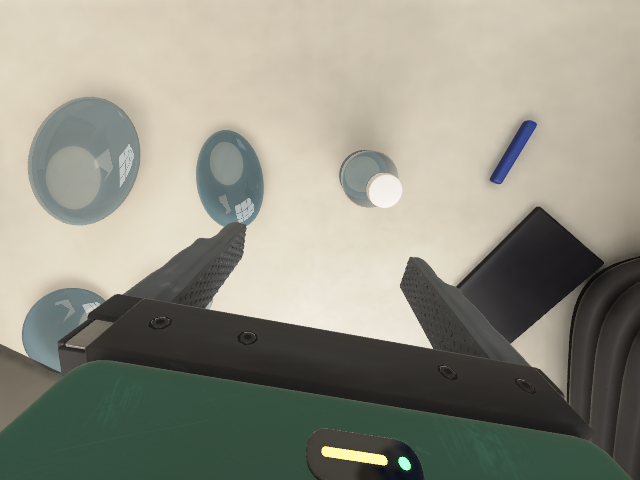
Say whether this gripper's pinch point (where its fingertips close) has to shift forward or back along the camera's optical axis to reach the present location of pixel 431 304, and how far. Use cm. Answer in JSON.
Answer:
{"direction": "back", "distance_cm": 4.2}

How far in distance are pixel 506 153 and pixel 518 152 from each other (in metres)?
0.014

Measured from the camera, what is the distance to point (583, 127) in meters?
0.381

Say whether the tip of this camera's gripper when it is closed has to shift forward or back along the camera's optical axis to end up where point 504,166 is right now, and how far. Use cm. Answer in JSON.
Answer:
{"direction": "forward", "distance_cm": 20.0}

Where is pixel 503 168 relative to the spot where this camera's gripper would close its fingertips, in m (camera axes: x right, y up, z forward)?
(0.257, 0.113, 0.201)

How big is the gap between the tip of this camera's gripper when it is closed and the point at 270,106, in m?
0.284

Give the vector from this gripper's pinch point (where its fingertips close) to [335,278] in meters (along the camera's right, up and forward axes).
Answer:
(0.022, -0.054, 0.277)

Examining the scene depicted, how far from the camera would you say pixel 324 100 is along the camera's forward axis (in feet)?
1.227

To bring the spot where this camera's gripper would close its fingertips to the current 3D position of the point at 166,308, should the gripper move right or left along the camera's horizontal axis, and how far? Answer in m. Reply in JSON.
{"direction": "left", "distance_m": 0.043}

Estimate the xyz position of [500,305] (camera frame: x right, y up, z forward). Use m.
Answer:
(0.308, -0.112, 0.464)

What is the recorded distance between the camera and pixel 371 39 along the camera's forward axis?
35.0 centimetres

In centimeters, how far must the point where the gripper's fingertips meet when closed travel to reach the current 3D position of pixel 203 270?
8.8

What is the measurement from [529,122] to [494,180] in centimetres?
8.3

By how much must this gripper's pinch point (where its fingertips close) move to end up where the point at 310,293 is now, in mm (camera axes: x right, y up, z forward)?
(-20, -82, 287)

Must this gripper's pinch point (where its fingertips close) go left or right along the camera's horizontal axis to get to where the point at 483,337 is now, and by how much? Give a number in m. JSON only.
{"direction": "right", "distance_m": 0.060}

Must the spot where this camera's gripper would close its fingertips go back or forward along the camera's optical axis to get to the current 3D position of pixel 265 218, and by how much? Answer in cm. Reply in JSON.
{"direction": "forward", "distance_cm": 24.4}

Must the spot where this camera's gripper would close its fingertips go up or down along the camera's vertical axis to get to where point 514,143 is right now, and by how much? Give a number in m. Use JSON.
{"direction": "up", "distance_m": 0.145}

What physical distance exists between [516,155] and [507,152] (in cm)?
1.2

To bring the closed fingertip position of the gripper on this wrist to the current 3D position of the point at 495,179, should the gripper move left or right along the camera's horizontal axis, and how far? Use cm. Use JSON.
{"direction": "right", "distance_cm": 24.9}

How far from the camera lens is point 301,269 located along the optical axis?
1.502ft
